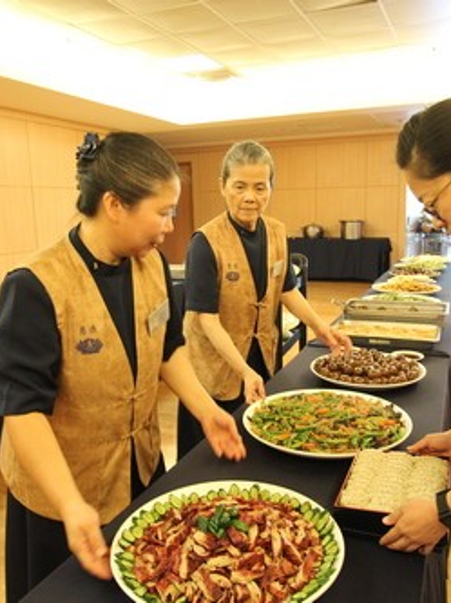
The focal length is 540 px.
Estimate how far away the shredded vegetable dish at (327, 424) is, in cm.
124.8
